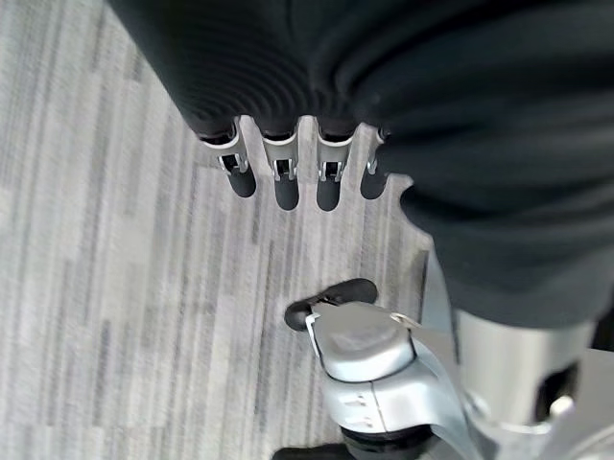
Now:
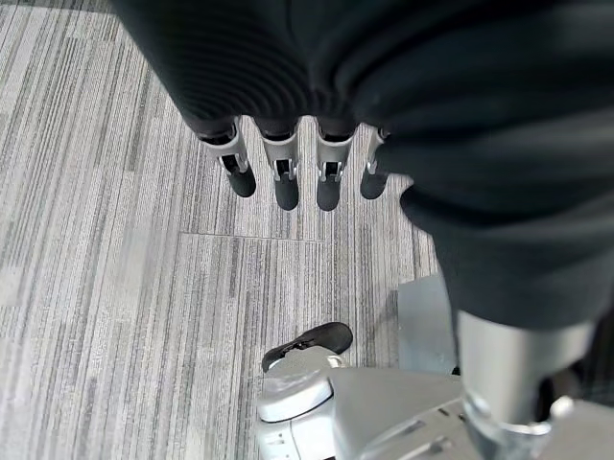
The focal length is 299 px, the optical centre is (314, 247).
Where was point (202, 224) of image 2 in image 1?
hidden
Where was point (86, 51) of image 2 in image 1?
out of view
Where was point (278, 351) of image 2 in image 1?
[302, 304]
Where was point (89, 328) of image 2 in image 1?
[99, 268]
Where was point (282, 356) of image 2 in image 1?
[308, 309]
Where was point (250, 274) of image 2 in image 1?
[274, 221]
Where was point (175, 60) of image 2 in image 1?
on the gripper
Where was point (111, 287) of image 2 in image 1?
[122, 225]
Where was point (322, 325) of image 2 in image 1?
[348, 281]
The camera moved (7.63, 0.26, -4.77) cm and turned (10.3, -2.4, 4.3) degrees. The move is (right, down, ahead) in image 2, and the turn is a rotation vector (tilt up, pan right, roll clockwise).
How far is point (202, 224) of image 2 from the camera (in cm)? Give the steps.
Match in image 1: hidden, so can't triangulate
Depth: about 59.1 cm
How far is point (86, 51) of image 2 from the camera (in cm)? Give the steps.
Match in image 1: out of view, so can't triangulate
Depth: about 66.0 cm
